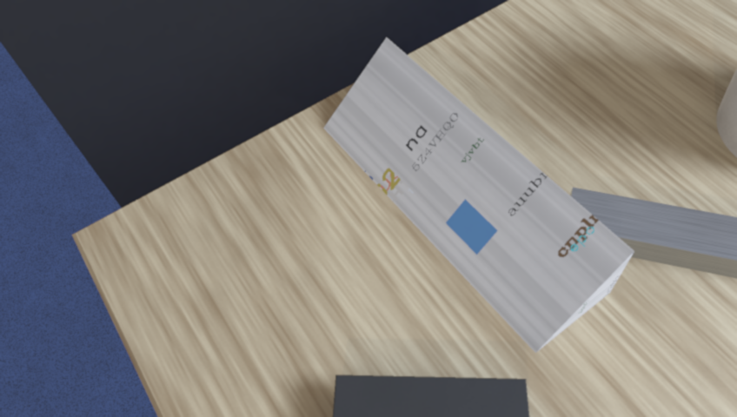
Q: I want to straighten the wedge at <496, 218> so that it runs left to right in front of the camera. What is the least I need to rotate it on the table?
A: Approx. 54°.
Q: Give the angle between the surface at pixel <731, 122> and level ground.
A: Approx. 86°.
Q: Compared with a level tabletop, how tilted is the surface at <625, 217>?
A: Approx. 0°.
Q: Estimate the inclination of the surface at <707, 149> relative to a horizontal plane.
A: Approx. 0°.
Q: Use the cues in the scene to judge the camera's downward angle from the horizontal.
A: Approx. 57°.
